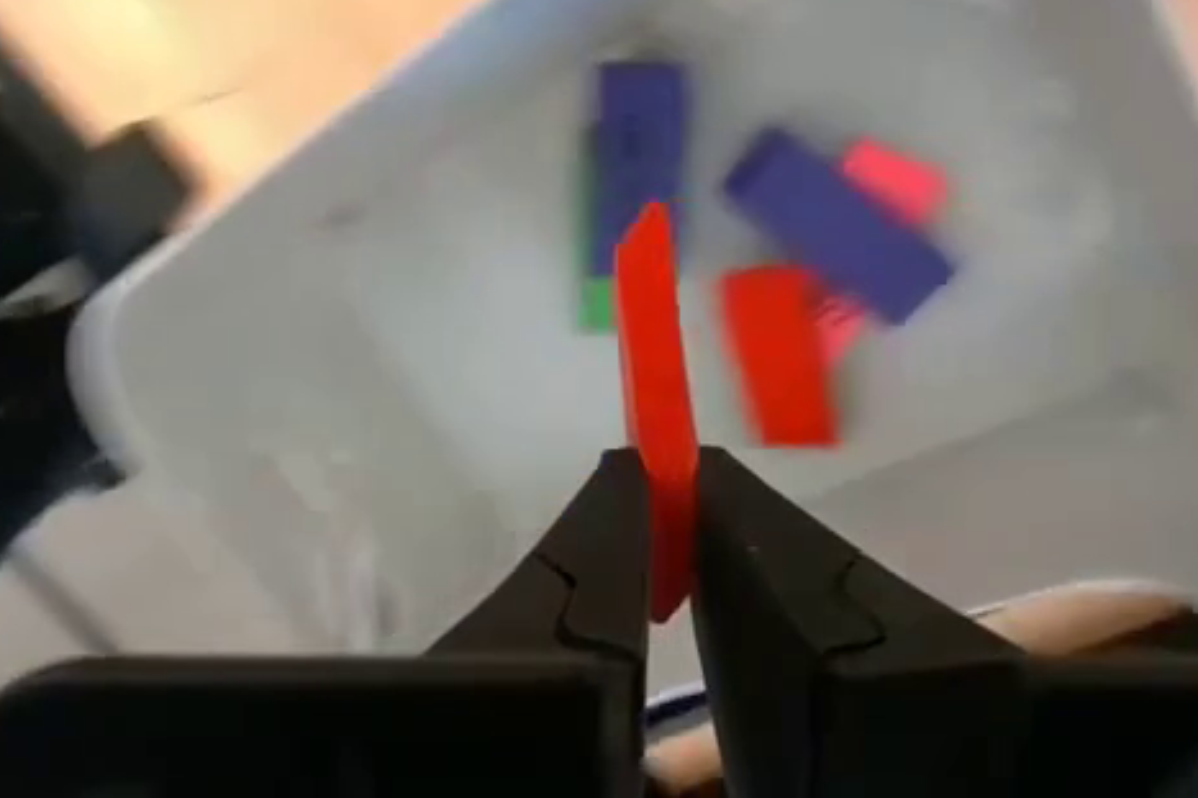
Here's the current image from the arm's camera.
### Where would you grab the blue eraser at (842, 234), its right or left side, to pull it in toward the middle of the image?
left

### If the image were flipped top to bottom before planning, on which side, right or left, would the blue eraser at (842, 234) appear?
right

